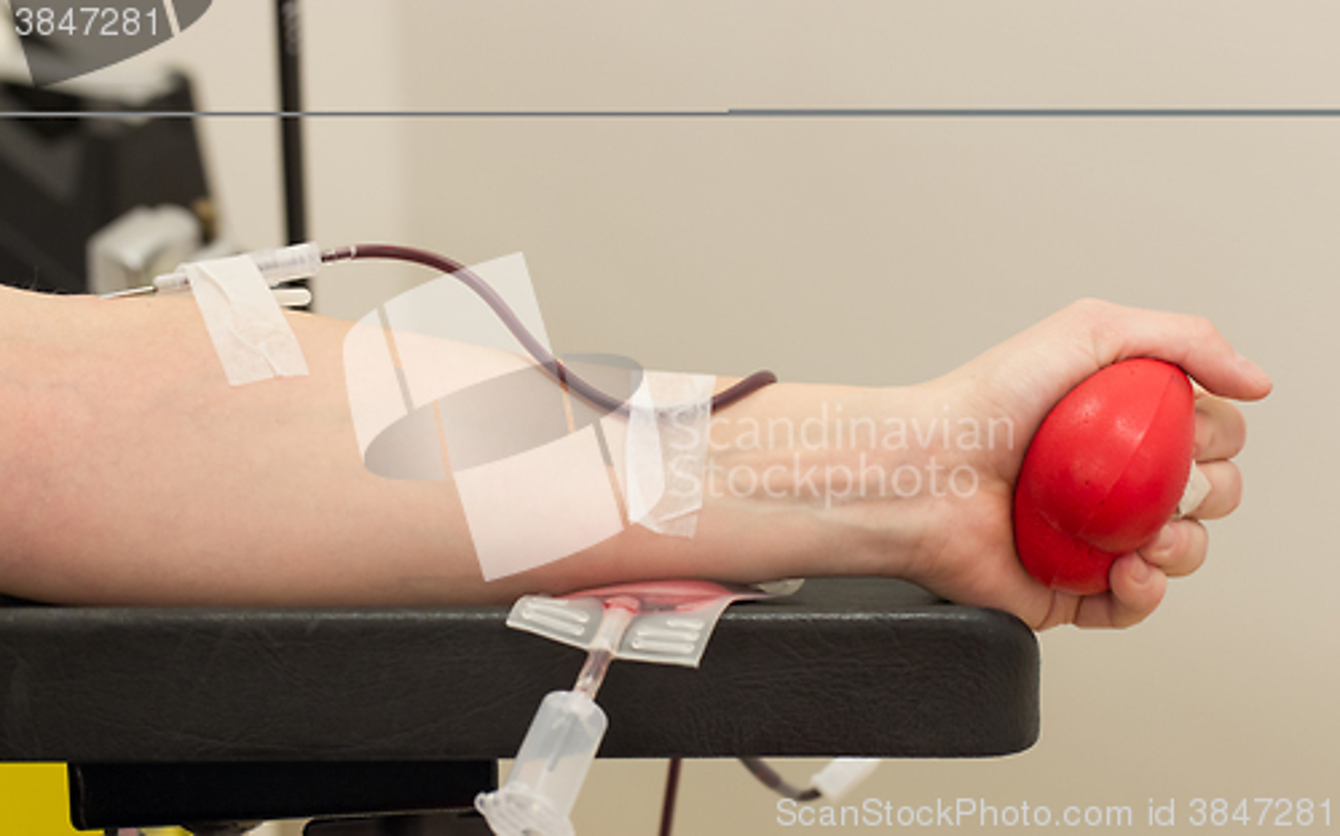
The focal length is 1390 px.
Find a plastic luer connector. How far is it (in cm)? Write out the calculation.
Position in the image: (266, 266)
Endpoints: (154, 285), (320, 258)
Apparent span = sqrt((320 - 154)^2 + (285 - 258)^2) = 168 px
Actual span: about 5.2 cm
Distance from the camera = focal length * actual span / apparent span = 1390 * 5.2 / 168 = 43.0 cm
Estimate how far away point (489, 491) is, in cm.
41.5
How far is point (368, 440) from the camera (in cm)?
41.1
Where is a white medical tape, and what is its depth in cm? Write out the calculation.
Position in the image: (668, 451)
Endpoints: (660, 531), (676, 373)
Apparent span = sqrt((676 - 660)^2 + (531 - 373)^2) = 159 px
Actual span: about 4.9 cm
Distance from the camera = focal length * actual span / apparent span = 1390 * 4.9 / 159 = 42.8 cm
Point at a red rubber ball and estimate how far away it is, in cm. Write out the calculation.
Position in the image: (1102, 472)
Endpoints: (1041, 580), (1167, 363)
Apparent span = sqrt((1167 - 1041)^2 + (580 - 363)^2) = 251 px
Actual span: about 7.1 cm
Distance from the camera = focal length * actual span / apparent span = 1390 * 7.1 / 251 = 39.3 cm
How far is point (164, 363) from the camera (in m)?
0.406
